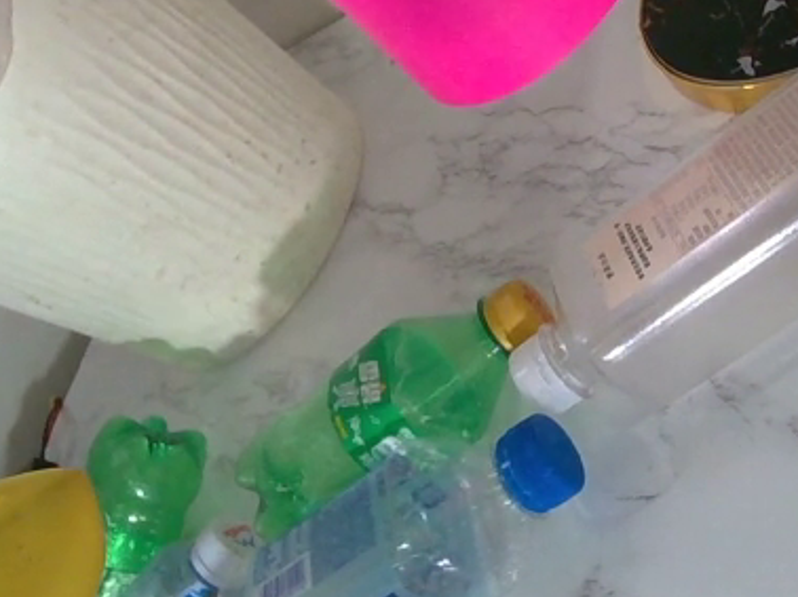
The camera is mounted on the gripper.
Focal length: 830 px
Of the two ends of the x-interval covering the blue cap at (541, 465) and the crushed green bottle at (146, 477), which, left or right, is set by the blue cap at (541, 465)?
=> right
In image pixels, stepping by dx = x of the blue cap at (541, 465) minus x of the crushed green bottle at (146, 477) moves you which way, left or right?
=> right
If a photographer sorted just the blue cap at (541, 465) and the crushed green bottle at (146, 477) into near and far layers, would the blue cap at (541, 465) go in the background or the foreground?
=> the foreground
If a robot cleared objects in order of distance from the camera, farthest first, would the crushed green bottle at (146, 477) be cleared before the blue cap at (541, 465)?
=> yes
